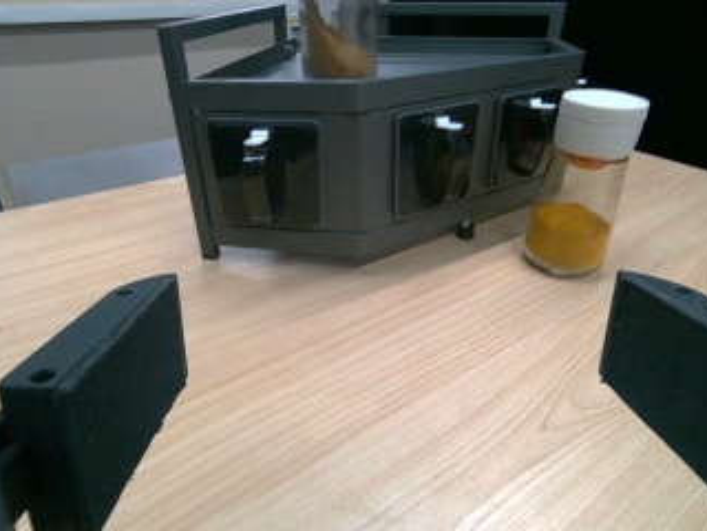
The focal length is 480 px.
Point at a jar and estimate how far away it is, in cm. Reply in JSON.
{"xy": [602, 116], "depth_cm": 32.7}
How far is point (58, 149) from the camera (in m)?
1.483
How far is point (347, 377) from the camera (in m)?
0.303
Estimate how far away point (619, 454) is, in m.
0.249
